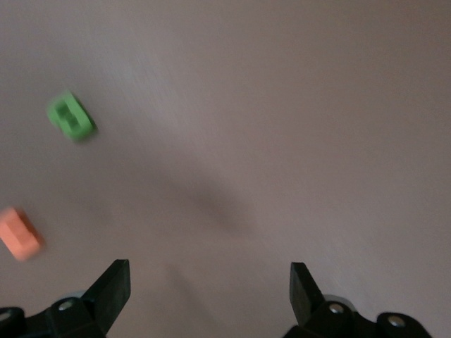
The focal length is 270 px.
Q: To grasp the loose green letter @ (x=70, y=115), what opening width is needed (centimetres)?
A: 2.5 cm.
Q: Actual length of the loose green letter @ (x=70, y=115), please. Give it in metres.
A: 0.038 m.
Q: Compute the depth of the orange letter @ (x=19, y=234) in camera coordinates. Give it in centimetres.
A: 20.2 cm.
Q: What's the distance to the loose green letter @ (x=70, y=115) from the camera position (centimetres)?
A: 20.8 cm.
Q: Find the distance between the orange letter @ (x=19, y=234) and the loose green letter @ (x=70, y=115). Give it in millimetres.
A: 96 mm.
